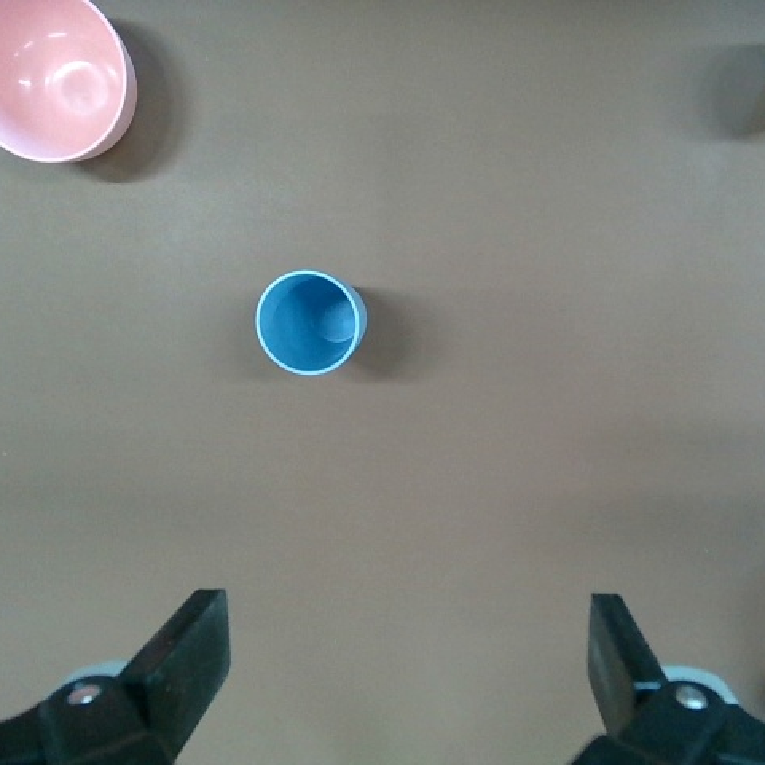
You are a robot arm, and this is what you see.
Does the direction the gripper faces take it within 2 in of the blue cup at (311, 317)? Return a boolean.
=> false
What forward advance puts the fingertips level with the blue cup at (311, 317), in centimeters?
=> about 40.8 cm
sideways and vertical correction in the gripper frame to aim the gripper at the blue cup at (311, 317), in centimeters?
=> left 11.6 cm, then up 7.4 cm
